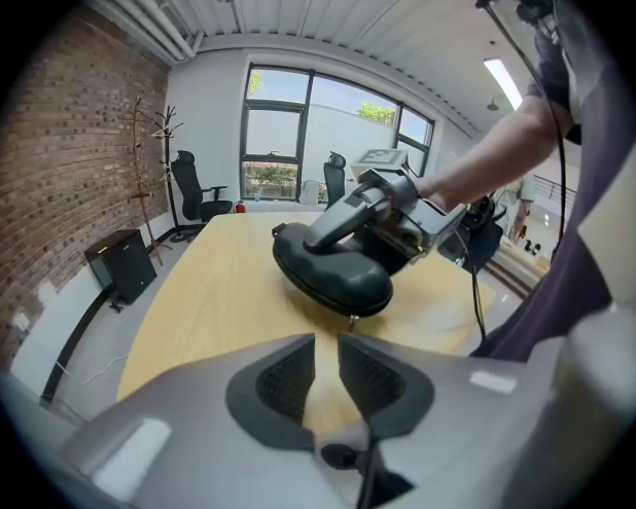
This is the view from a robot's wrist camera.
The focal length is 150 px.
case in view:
yep
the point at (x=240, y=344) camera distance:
12.2 cm
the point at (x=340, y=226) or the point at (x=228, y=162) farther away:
the point at (x=228, y=162)
